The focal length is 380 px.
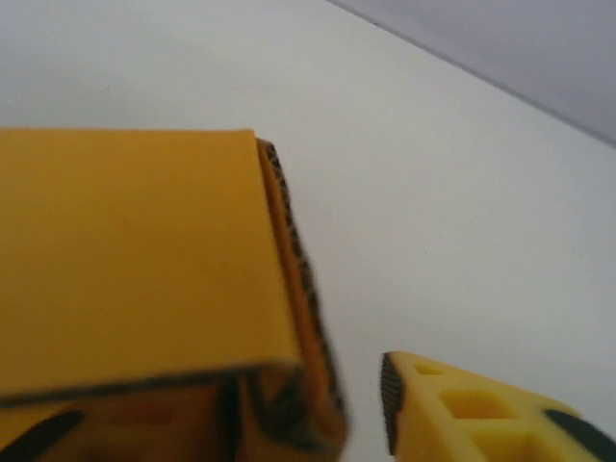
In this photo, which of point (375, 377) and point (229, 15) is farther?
point (229, 15)

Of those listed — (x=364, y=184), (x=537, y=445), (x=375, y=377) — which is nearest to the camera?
(x=537, y=445)

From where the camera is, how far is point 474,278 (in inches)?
10.37

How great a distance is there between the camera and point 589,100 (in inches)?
14.96

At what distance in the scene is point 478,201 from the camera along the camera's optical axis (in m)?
0.299

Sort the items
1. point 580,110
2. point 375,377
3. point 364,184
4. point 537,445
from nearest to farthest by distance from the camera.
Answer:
point 537,445 < point 375,377 < point 364,184 < point 580,110

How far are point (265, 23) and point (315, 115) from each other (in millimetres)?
95

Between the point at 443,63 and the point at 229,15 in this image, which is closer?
the point at 229,15

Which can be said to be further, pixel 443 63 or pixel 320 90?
pixel 443 63

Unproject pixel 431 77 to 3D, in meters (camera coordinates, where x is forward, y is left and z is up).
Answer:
(0.350, -0.114, 0.143)

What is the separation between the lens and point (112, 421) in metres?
0.062

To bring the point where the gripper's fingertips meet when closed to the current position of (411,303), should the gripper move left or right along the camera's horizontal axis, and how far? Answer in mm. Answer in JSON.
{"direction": "right", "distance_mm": 63}

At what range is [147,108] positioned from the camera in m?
0.230

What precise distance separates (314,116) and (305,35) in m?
0.088

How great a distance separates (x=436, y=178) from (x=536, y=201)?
0.345 feet

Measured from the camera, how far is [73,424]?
0.199 feet

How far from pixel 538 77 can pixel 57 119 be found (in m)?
0.414

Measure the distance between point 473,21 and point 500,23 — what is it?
0.024 metres

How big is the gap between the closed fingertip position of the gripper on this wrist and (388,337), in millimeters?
138

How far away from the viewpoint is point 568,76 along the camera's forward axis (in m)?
0.365

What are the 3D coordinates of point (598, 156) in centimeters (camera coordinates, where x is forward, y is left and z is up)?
(39.7, -30.7, 7.9)

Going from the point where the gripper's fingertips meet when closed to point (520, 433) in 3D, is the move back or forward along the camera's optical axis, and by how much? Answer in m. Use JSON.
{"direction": "back", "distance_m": 0.036}

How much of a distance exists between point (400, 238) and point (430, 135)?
0.362 ft

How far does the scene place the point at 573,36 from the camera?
337mm

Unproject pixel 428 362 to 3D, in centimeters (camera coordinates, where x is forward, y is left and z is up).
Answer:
(8.4, -2.7, -3.0)

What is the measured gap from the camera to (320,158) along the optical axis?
26.1cm

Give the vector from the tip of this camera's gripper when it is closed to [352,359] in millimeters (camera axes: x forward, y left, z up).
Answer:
(114, -23, -36)
